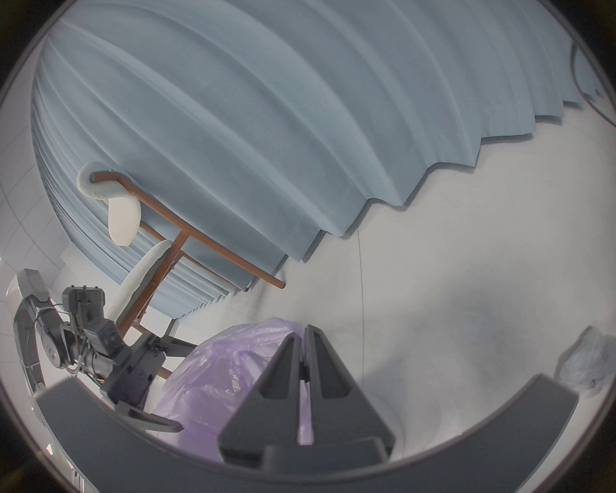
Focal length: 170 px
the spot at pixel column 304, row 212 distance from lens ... 53.7 cm.
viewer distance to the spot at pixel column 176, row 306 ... 158.2 cm.
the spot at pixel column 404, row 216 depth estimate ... 37.5 cm.
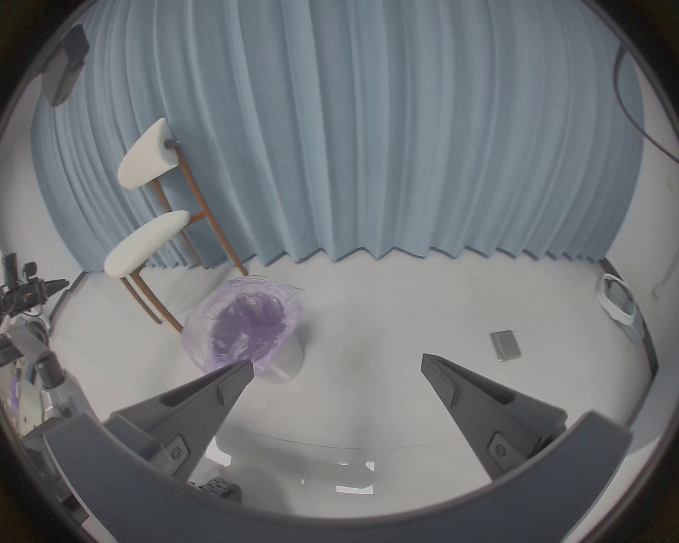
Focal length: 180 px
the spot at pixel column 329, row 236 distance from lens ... 78.6 cm.
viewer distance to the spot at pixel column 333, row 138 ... 52.0 cm.
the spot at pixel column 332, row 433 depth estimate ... 39.9 cm.
